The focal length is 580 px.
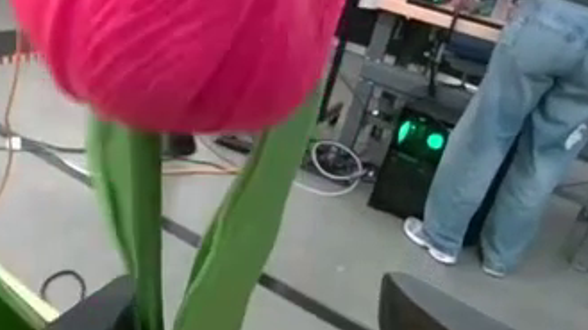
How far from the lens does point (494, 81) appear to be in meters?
2.034

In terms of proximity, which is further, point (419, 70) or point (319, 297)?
point (419, 70)

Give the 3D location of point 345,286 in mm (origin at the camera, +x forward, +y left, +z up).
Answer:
(2084, -177, -435)

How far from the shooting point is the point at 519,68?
1.949 meters

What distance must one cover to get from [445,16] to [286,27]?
2.599m

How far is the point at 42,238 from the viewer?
1850 mm

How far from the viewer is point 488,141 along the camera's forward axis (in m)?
2.114

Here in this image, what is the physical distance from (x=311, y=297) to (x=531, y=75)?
991 mm

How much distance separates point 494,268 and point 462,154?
54.5 centimetres

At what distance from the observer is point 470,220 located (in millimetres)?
2539

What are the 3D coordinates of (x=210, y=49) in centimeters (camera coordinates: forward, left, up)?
(7.1, 1.1, 1.4)

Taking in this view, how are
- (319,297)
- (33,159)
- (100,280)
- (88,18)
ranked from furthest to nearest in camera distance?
(33,159)
(319,297)
(100,280)
(88,18)

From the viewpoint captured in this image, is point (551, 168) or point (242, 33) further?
point (551, 168)

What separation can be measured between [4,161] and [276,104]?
96.72 inches

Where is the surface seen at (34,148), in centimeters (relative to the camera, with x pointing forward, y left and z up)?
(239.5, 113.1, 7.3)

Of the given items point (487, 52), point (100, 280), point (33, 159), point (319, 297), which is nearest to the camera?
point (100, 280)

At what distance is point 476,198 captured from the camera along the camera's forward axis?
226.1 centimetres

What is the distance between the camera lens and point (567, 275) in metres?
2.581

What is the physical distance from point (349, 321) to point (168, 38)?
1.915 m

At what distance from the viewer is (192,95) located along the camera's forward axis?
7.4 cm

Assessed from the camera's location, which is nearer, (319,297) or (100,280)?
(100,280)

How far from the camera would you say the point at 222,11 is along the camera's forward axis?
7.0 cm

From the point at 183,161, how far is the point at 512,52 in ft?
4.691
